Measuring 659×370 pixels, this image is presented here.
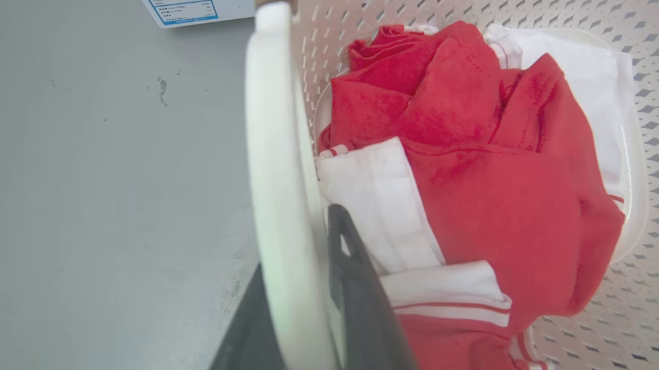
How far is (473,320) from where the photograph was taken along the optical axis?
157 millimetres

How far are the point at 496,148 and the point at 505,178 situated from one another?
0.054 feet

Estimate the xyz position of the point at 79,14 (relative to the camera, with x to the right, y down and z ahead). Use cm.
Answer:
(-35.7, -24.5, 45.0)

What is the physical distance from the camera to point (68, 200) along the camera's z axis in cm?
41.3

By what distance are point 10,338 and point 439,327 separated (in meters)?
0.529

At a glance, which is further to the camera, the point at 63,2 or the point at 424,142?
the point at 63,2

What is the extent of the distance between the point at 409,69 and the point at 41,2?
55.6 centimetres

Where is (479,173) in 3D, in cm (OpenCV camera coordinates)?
(7.6, -0.6, 16.5)

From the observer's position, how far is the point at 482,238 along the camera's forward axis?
160 mm

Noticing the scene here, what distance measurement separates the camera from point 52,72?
1.430 ft

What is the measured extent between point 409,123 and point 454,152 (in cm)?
3.2

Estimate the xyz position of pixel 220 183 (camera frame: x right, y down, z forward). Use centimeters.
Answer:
(-14.3, -0.3, 42.5)

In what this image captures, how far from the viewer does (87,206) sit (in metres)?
0.414

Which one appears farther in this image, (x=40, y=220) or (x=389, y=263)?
(x=40, y=220)

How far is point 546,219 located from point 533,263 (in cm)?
2.3

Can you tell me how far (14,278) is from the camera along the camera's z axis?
1.292 feet

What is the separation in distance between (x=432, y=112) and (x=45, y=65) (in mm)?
535

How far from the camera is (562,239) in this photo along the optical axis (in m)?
0.157

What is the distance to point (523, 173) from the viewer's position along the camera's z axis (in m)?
0.163

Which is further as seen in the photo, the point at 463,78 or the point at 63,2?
the point at 63,2

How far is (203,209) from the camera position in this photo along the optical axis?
391 mm
